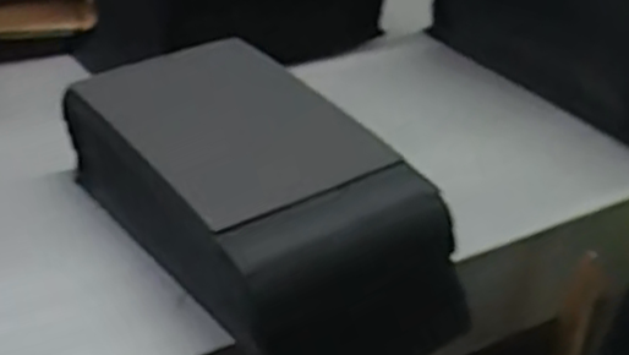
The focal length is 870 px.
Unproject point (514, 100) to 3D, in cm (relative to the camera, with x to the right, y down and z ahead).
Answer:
(19.9, -7.6, 88.3)

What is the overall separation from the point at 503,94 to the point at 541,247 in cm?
23.4

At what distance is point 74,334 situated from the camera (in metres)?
0.553

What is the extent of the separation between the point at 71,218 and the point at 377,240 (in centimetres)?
24.5

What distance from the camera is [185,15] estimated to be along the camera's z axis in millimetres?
820

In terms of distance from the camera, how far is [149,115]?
60.7cm

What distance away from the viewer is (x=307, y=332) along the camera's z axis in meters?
0.528

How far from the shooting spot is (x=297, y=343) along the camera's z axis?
523 millimetres

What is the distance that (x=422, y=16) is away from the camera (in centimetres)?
93.9

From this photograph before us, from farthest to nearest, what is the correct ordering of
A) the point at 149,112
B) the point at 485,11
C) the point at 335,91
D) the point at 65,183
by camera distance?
1. the point at 485,11
2. the point at 335,91
3. the point at 65,183
4. the point at 149,112

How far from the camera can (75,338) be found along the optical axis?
551 millimetres

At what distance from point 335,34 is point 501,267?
1.127 ft

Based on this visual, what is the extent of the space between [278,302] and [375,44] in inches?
18.78

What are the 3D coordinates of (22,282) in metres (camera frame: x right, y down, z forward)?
(-0.198, 0.071, 0.580)

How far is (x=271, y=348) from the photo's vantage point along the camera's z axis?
0.514 m

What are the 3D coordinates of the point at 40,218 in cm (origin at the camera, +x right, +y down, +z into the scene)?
(-20.7, 3.1, 65.1)

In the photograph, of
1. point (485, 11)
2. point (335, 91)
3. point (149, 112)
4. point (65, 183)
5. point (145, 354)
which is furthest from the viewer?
point (485, 11)

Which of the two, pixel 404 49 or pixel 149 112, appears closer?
pixel 149 112

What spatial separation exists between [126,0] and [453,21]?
34.3cm

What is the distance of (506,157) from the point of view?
78.6 centimetres

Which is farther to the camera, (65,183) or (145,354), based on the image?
(65,183)

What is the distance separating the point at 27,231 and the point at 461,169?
1.185 feet

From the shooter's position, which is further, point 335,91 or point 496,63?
point 496,63
